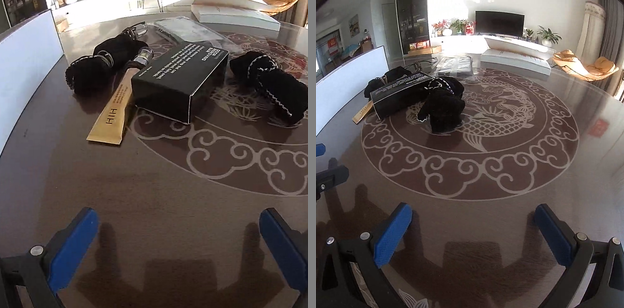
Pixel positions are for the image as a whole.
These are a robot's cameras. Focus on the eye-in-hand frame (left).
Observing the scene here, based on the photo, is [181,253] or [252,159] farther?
[252,159]

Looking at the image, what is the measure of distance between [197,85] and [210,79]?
2.6 cm

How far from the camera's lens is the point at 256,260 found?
0.318 ft

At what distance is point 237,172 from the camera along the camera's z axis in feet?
0.446

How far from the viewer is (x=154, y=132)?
169 mm

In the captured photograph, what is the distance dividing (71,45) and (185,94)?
350 millimetres

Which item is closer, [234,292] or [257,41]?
[234,292]

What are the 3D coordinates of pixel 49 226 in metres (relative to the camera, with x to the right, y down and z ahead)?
(-0.083, 0.056, 0.127)

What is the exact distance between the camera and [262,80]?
15.6 centimetres

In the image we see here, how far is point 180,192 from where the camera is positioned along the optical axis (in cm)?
13.3

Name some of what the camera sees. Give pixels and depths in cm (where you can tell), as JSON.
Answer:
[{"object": "black box", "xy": [182, 81], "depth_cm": 15.0}, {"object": "clear plastic packet", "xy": [188, 31]}, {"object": "tan tube", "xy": [119, 106], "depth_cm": 17.8}, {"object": "flat white box", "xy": [232, 13], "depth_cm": 33.2}]

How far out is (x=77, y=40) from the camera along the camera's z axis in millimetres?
362

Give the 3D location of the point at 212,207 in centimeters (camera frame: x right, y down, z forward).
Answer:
(3.9, 3.6, 12.4)

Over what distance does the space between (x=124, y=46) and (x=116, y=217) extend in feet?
0.664

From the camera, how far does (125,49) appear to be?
218 mm

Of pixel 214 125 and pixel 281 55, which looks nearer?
pixel 214 125

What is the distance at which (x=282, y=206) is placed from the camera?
0.114 m

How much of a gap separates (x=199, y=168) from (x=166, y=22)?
0.328 m
